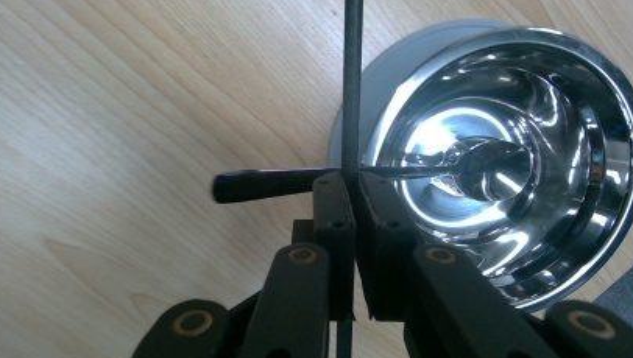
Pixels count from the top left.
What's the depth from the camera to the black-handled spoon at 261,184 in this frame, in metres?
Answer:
0.102 metres or so.
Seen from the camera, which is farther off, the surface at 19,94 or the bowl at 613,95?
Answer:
The surface at 19,94 is more distant.
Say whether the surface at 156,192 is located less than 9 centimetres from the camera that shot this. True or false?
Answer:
false
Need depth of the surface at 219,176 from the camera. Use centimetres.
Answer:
9.9 centimetres from the camera.
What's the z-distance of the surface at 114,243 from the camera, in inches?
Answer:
Somewhere near 7.7 inches.
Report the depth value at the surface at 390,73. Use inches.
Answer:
Maybe 7.2 inches.
